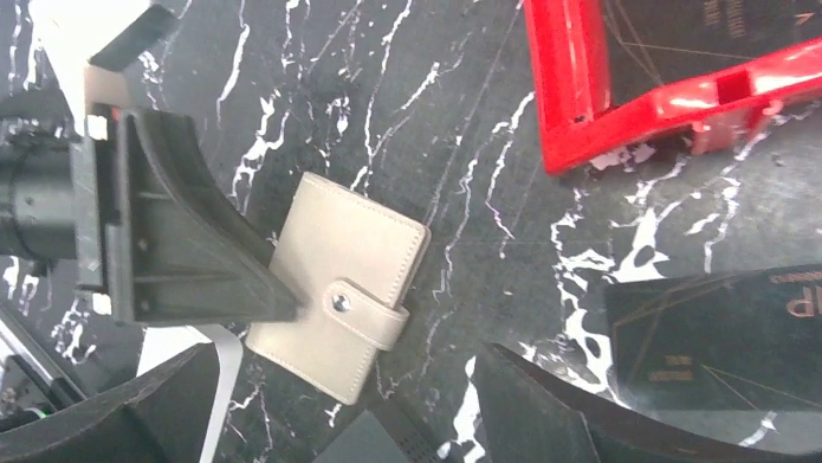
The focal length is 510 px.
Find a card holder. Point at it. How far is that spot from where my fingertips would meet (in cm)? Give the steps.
Where the fingertips would meet: pixel (345, 355), depth ~ 14.9 cm
Card holder: pixel (349, 251), depth ~ 26.1 cm
Forward = object depth - fingertip depth = 26.1 - 14.9 = 11.2 cm
Right of the fingertips ~ 0.1 cm
Down from the fingertips ~ -3.8 cm
Total distance = sqrt(forward**2 + right**2 + down**2) = sqrt(11.2**2 + 0.1**2 + (-3.8)**2) = 11.8 cm
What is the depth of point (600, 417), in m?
0.087
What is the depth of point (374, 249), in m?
0.255
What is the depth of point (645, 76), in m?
0.200
